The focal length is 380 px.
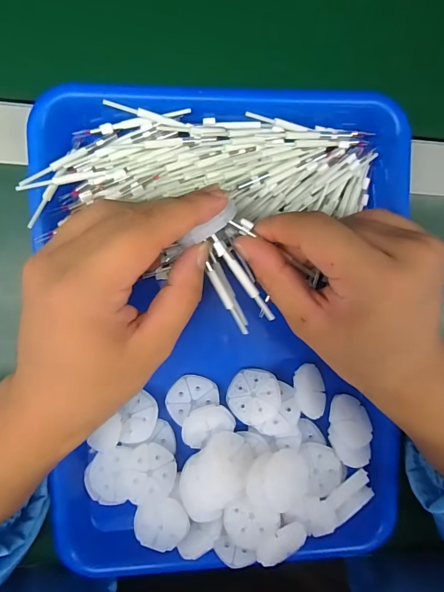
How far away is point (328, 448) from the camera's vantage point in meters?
0.28

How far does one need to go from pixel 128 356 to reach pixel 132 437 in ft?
0.35

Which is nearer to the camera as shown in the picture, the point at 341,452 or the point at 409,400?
the point at 409,400

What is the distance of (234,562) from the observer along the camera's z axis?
267mm

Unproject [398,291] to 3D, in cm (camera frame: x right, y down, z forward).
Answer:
(8.4, -0.2, 18.2)

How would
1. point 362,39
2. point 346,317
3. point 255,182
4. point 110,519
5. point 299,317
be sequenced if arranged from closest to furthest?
point 346,317, point 299,317, point 255,182, point 110,519, point 362,39

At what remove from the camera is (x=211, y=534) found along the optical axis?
26.4 centimetres

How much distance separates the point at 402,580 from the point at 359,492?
0.08 m

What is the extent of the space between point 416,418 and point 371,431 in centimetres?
7.1

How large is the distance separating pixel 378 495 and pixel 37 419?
247 mm

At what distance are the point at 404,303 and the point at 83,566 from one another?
26.8 cm

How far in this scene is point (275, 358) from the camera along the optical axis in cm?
29.0

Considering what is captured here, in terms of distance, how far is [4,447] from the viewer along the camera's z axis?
19.9 centimetres

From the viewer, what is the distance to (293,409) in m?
0.27

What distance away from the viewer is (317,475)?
277mm

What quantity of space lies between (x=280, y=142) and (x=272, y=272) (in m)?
0.11

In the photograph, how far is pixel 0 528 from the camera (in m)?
0.23

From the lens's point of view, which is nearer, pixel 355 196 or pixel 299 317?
pixel 299 317

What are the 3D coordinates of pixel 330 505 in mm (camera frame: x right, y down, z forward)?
(77, 148, 270)

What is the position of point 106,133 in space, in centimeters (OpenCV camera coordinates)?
(-7.7, -10.8, 25.3)

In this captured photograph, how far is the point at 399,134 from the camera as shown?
258 mm

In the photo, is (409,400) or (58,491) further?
(58,491)

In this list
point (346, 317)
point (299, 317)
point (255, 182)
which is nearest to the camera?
point (346, 317)
